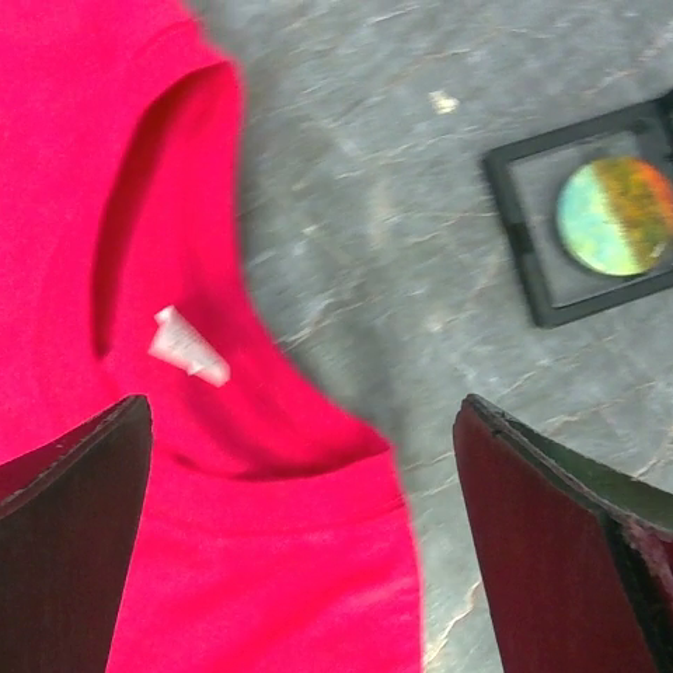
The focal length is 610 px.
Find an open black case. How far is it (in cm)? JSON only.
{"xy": [544, 267], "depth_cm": 22.7}
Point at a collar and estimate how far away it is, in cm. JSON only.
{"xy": [180, 267], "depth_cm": 21.3}
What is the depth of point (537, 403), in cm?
23.1
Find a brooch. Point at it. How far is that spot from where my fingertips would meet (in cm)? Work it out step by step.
Where the fingertips would meet: at (301, 407), depth ≈ 15.0 cm
Brooch: at (619, 215), depth ≈ 21.7 cm
Ahead = object depth − fingertip depth = 21.7 − 15.0 = 6.7 cm
Right of the fingertips ≈ 11.4 cm
Down from the fingertips ≈ -6.1 cm
Total distance = √(ahead² + right² + down²) = √(6.7² + 11.4² + (-6.1)²) = 14.6 cm
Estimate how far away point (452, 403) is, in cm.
22.9
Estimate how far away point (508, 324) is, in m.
0.231
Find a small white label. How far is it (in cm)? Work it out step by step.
Position in the image: (188, 345)
Edge pixels: (157, 325), (214, 385)
Size in pixels = √((214 − 157)² + (385 − 325)²) = 83 px
Physical size ≈ 2.9 cm
Distance from the camera = focal length × physical size ÷ size in pixels = 610 × 2.9 ÷ 83 = 21.3 cm
